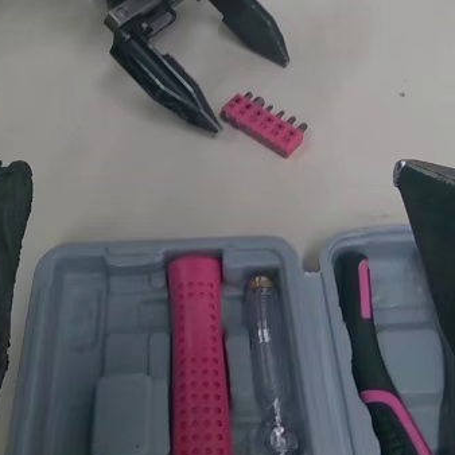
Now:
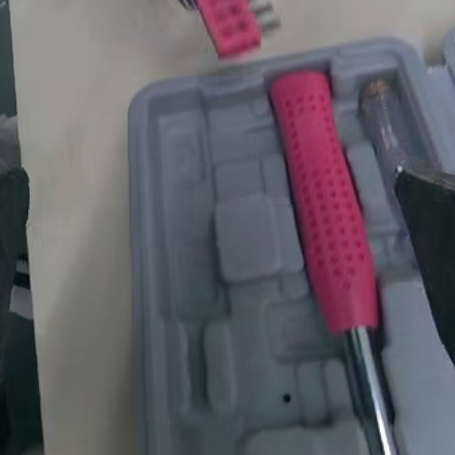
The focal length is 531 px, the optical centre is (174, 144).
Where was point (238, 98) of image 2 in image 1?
[138, 271]
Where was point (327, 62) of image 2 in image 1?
[221, 251]
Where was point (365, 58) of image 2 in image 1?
[253, 254]
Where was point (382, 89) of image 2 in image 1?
[264, 285]
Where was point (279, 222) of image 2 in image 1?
[154, 404]
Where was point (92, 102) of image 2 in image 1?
hidden
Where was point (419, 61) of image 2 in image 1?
[298, 264]
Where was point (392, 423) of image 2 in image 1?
out of view
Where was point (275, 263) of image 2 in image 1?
[142, 448]
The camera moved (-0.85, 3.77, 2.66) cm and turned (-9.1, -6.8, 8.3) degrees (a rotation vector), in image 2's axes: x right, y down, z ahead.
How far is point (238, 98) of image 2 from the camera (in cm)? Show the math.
Same point in image 1: (138, 271)
Lens distortion: small
Corrected for the turn = (138, 271) rotated by (9.1, 6.8, -8.3) degrees = (213, 184)
Parallax in y = 184 − 98 = 86 px
Pixels from centre = 184 − 144 = 40 px
Depth = (focal length × move down − pixels from centre × move ahead) ÷ parallax = (531 × 3.77 − 40 × 2.66) ÷ 86 = (2001.87 − 106.4) ÷ 86 = 1895.47 ÷ 86 = 22.0 cm
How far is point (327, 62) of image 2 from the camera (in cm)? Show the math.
Same point in image 1: (221, 251)
Lens distortion: small
Corrected for the turn = (221, 251) rotated by (9.1, 6.8, -8.3) degrees = (293, 154)
Parallax in y = 154 − 62 = 92 px
Pixels from centre = 154 − 144 = 10 px
Depth = (focal length × move down − pixels from centre × move ahead) ÷ parallax = (531 × 3.77 − 10 × 2.66) ÷ 92 = (2001.87 − 26.6) ÷ 92 = 1975.27 ÷ 92 = 21.5 cm
